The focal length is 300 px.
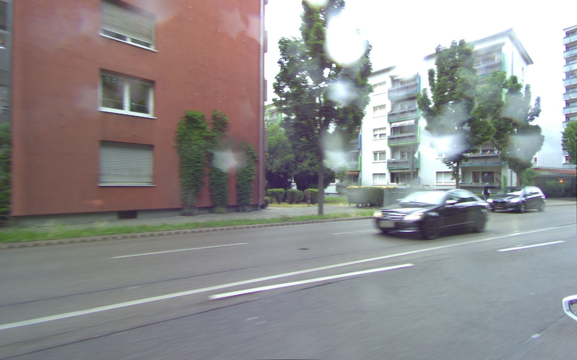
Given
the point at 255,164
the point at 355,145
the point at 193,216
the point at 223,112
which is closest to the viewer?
the point at 193,216

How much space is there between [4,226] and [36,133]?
10.0ft

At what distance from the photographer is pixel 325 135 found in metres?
14.5

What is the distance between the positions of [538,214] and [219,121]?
1664cm

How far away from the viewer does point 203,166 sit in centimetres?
1412

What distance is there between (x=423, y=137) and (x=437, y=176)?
4.40 m

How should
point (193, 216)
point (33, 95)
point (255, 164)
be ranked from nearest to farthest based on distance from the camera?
point (33, 95) < point (193, 216) < point (255, 164)

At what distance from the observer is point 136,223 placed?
32.5ft

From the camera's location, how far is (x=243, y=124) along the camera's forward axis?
51.3ft

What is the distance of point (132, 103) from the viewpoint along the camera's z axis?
50.7 feet

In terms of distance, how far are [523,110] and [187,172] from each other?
26.2m

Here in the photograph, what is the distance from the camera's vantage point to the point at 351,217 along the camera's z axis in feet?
44.2

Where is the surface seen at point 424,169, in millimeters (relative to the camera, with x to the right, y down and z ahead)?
(14885, -1331, 32945)

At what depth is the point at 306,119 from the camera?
13.1m

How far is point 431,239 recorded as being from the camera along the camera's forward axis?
25.6ft

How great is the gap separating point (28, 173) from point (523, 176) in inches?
1534

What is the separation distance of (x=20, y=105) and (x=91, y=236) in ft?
16.8

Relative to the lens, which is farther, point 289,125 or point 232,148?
point 232,148

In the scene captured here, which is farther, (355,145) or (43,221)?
(355,145)

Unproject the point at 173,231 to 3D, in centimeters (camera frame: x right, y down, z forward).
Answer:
(-375, 153, 947)

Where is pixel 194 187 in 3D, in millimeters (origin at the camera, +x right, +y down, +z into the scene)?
(-4415, 233, 13645)

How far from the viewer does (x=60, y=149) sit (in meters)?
10.4

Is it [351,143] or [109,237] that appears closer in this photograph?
[109,237]
